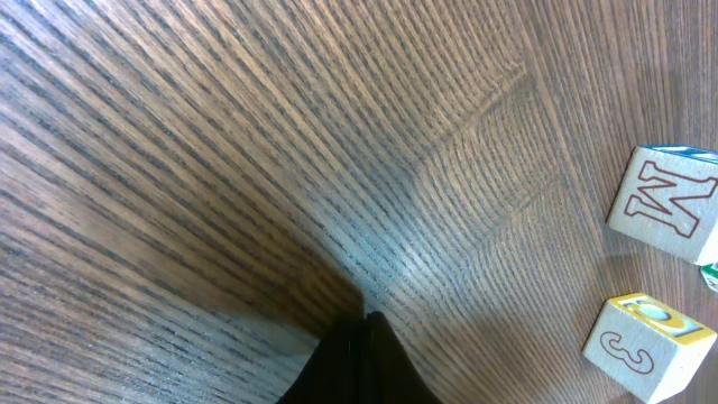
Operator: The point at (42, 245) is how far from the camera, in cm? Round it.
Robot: approx. 6 cm
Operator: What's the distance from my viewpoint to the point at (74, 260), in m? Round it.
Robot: approx. 0.06 m
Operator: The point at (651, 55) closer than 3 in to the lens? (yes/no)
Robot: no
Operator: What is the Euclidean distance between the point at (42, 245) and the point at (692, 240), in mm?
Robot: approx. 162 mm
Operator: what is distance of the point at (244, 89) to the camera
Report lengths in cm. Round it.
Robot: approx. 6 cm
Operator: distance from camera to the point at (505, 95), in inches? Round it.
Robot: approx. 4 in
